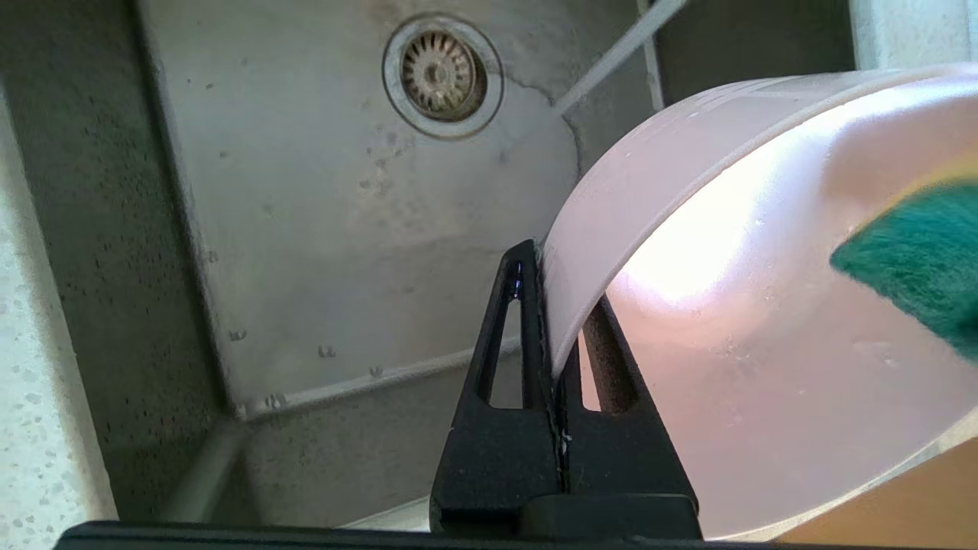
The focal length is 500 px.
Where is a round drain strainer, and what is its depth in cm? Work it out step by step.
Location: (443, 75)
Edge pixels: (383, 76), (501, 76)
Size in pixels = 501 - 383 = 118 px
Physical size: about 11.7 cm
Distance from the camera = focal length * physical size / size in pixels = 500 * 11.7 / 118 = 49.6 cm
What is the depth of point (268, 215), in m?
0.425
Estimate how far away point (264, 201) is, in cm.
42.3
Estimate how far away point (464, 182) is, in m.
0.489
